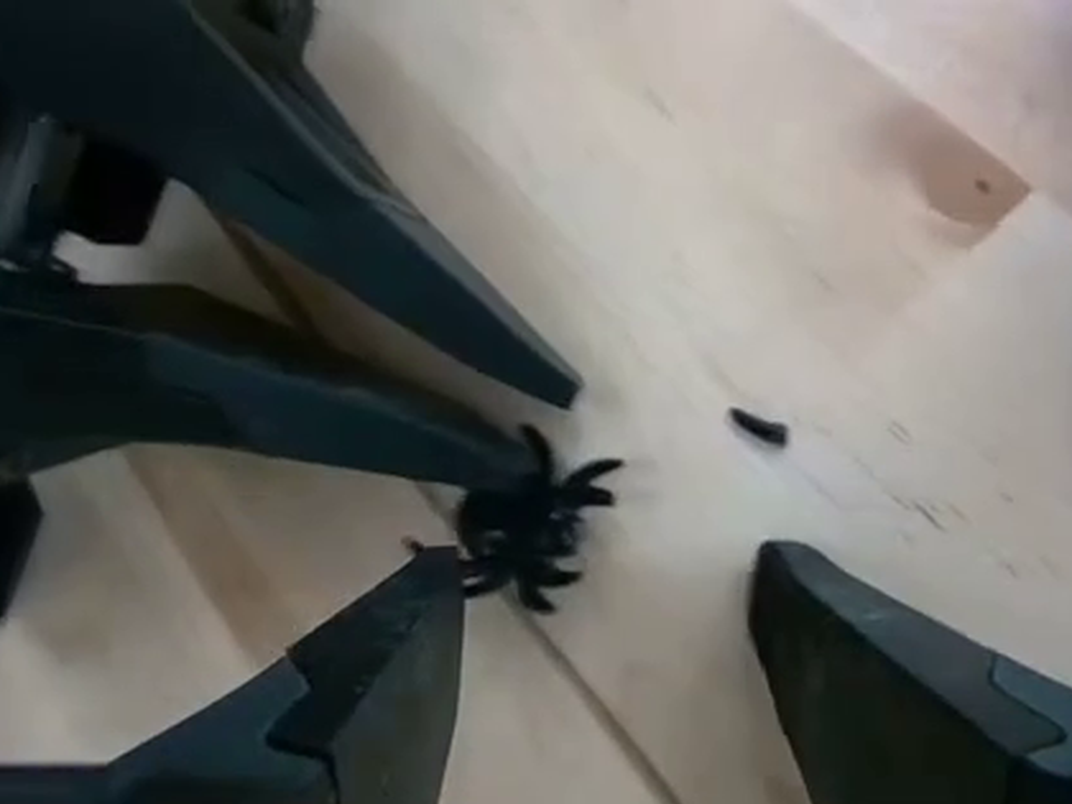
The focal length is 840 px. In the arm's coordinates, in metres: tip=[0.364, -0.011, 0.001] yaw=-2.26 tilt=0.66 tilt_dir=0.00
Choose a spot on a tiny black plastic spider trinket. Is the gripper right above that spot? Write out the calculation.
Tiny black plastic spider trinket: pixel (516, 521)
Where the gripper would land: (644, 593)
Gap right in the image ≈ -0.017 m
Gap up in the image ≈ 0.010 m
Image right, in the arm's axes = (cos(yaw), sin(yaw)) = (cos(-2.26), sin(-2.26)) = (-0.636, -0.772)
Image up, in the arm's axes = (-sin(yaw), cos(yaw)) = (0.772, -0.636)
Move = gap right * image right + gap up * image up = -0.017 * (-0.636, -0.772) + 0.010 * (0.772, -0.636) = (0.019, 0.007) m
Goal = tip + move = (0.364, -0.011) + (0.019, 0.007) = (0.383, -0.004) m
Length of the move = sqrt(0.019^2 + 0.007^2) = 0.02025 m
Lined up (within 0.02 m)? 0.02025 >= 0.02, so no
